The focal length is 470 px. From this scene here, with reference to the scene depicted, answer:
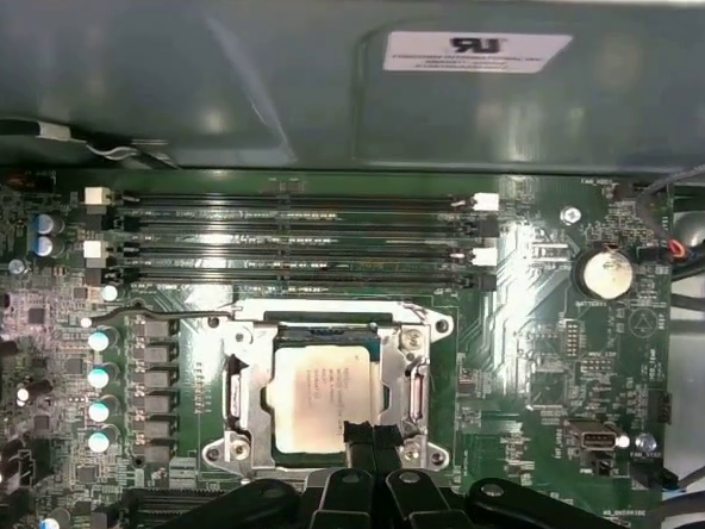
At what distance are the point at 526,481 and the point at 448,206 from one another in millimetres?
121

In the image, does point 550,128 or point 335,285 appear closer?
point 550,128

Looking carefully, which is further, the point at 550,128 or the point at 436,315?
the point at 436,315

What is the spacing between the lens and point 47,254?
0.185 m

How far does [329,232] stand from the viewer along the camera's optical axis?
19.3 cm

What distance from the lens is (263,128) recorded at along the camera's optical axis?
140 mm

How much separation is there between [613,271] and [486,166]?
0.221 ft

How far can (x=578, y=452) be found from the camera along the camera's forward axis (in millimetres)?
200

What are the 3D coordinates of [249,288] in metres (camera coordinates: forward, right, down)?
(0.194, -0.043, 0.010)

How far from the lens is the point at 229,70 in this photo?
3.76 inches

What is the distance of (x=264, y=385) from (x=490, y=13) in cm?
15.4

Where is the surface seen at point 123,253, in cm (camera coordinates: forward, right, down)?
(18.4, -9.1, -0.4)

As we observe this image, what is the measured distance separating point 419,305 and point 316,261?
0.047 m

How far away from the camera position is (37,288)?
7.64 inches

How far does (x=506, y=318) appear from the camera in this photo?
0.648 feet

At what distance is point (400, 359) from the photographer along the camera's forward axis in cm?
19.0

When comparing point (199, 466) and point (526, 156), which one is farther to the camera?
point (199, 466)

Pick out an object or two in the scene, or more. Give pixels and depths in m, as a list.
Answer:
- cpu (314, 390): 0.188 m
- case wall (319, 80): 0.099 m
- coin battery (605, 272): 0.192 m
